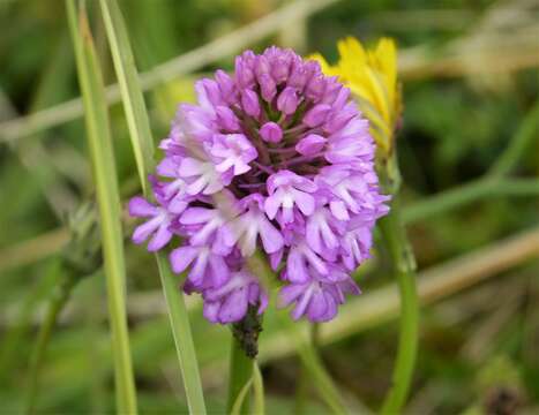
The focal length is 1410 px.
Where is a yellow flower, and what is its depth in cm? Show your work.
Position in the image: (371, 83)
Opposite edges: (350, 37), (392, 146)
Size in the image = √((392 - 350)² + (146 - 37)²) = 117 px
Actual size ≈ 2.0 cm
Distance = focal length · actual size / size in the image = 1410 · 2.0 / 117 = 24.1 cm
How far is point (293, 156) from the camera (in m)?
0.203
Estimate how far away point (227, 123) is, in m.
0.200
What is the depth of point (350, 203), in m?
0.197
